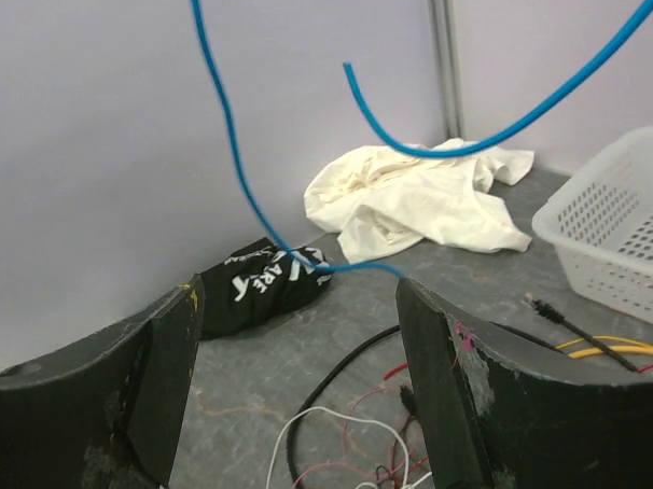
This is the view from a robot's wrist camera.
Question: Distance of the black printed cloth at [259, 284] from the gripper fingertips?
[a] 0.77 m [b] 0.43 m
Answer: b

